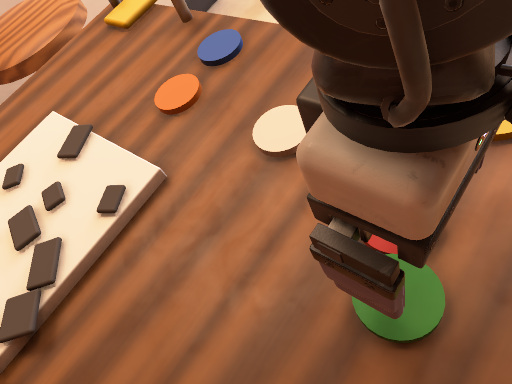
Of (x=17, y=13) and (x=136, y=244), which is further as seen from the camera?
(x=17, y=13)

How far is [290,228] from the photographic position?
0.302 metres

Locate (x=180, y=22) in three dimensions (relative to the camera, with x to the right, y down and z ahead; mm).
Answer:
(-104, -235, 529)

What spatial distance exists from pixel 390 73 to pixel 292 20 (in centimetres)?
3.1

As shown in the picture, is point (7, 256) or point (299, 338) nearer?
point (299, 338)

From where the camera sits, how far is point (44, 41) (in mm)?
1039

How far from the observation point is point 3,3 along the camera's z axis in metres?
1.510

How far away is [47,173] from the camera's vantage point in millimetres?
417

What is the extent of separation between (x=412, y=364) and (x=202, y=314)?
0.147 meters

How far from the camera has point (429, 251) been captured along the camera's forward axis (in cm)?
15.1

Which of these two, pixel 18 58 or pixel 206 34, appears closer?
pixel 206 34

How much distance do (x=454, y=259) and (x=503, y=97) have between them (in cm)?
16.9

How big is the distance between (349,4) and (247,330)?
23.4 cm

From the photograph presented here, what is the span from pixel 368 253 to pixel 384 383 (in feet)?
0.387

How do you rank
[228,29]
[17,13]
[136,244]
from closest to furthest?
[136,244]
[228,29]
[17,13]

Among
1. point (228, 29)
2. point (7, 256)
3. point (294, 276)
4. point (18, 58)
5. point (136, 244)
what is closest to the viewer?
point (294, 276)

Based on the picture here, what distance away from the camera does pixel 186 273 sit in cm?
31.1

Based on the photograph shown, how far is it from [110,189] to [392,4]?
1.104ft

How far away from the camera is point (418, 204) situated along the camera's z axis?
0.390ft

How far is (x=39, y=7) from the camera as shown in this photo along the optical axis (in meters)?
1.143

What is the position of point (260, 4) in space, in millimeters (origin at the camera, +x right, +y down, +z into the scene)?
(24, -1014, 2067)

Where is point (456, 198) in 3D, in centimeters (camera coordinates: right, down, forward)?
(8.1, 0.3, 15.5)

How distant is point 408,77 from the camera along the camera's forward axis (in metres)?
0.081
